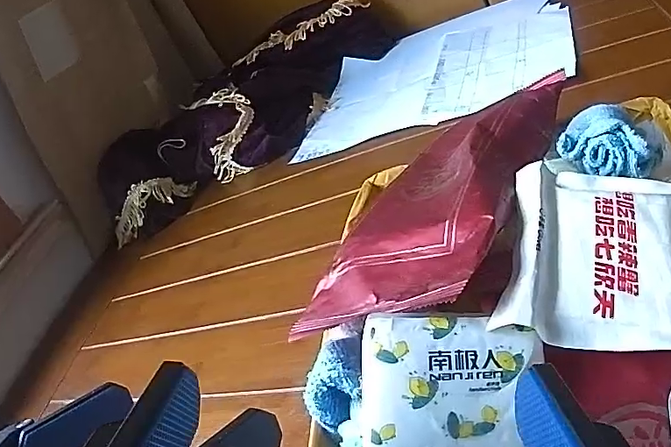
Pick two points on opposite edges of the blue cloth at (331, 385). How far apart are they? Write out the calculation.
True span ≈ 3.6 cm
Opposite edges: (331, 339), (331, 434)
Span in the image = 434 − 339 = 95 px
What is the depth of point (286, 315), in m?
0.344
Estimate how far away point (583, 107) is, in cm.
37.1
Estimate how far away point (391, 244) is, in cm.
19.8
